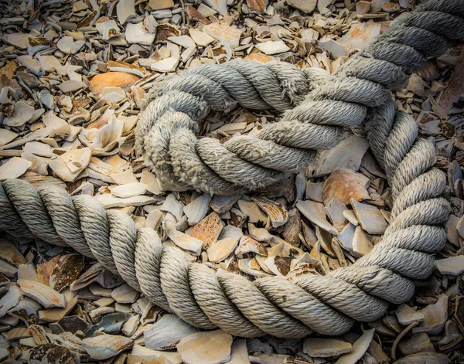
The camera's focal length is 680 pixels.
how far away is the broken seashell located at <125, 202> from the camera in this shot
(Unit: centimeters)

43.8 cm

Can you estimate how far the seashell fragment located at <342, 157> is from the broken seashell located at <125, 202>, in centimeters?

14.6 cm

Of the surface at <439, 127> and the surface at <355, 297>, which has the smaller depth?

the surface at <355, 297>

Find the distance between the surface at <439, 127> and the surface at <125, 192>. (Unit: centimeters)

21.5 cm

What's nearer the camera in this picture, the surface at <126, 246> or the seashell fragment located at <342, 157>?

the surface at <126, 246>

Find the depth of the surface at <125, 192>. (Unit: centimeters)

44.5 cm

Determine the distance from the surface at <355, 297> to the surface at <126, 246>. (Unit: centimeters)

13.3 cm

